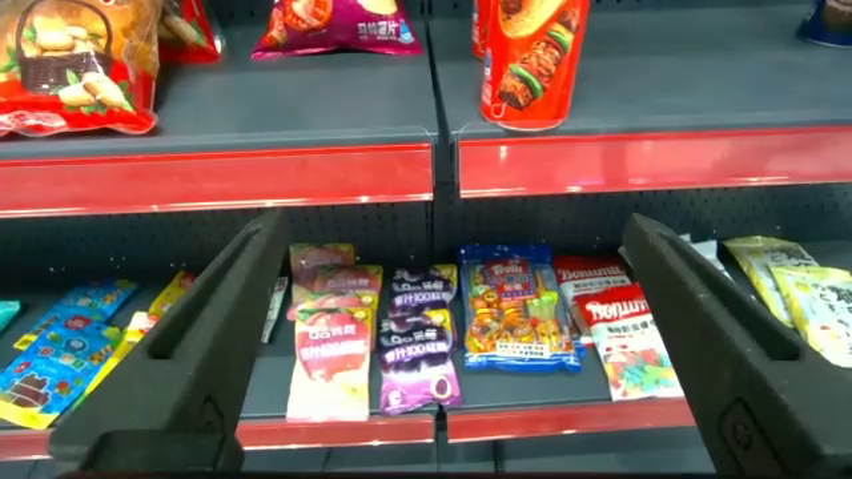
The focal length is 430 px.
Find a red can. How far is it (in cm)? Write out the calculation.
Position in the image: (537, 27)
Edge pixels: (485, 57), (577, 68)
Span in the image = sqrt((577 - 485)^2 + (68 - 57)^2) = 93 px
Actual span ≈ 6.0 cm
Depth = focal length * actual span / span in the image = 430 * 6.0 / 93 = 27.7 cm
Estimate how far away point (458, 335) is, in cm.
65.6
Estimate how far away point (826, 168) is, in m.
0.306
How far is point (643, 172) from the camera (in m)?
0.303
